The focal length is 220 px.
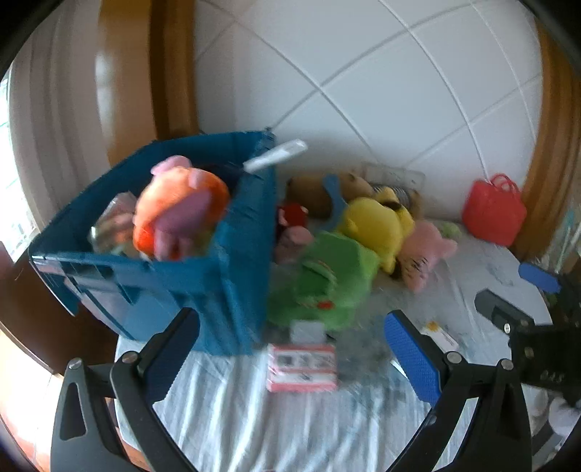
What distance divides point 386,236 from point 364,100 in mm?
498

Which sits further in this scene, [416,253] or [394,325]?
[416,253]

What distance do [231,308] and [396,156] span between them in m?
0.762

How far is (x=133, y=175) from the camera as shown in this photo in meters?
0.478

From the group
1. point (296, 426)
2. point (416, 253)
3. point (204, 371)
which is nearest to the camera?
point (296, 426)

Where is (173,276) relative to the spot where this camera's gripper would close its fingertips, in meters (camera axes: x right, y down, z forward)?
(-0.107, -0.004, 0.055)

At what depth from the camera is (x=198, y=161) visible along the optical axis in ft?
2.110

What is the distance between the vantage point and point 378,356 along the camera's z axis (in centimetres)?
38.3

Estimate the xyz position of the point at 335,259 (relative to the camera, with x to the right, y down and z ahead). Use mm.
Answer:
(82, 29, 399)

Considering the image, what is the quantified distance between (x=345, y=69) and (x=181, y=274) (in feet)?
2.418

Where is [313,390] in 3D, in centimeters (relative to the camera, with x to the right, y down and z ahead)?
(4.0, 25.1, 32.6)

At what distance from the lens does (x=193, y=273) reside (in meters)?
0.184

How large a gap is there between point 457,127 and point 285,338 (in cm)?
90.0

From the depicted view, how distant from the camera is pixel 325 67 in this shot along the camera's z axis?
545 mm

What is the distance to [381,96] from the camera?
581mm

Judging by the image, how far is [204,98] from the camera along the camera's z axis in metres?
0.631

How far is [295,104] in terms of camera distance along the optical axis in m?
0.641

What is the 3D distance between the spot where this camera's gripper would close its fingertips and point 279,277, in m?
0.417

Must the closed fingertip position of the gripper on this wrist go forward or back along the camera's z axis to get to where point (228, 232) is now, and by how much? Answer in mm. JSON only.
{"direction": "forward", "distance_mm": 70}

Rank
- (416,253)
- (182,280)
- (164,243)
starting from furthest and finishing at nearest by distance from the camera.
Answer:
1. (416,253)
2. (164,243)
3. (182,280)

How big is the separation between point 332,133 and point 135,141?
0.701 metres

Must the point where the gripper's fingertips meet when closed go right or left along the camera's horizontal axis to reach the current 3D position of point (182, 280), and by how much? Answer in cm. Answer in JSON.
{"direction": "left", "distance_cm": 9.9}

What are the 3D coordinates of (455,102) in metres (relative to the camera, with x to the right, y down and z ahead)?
(0.597, -0.508, 0.517)

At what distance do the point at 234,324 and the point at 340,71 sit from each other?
74.8 centimetres

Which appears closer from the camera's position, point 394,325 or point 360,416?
point 394,325

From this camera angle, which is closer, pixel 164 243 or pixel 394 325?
pixel 394 325

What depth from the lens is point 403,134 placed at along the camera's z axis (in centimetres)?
65.1
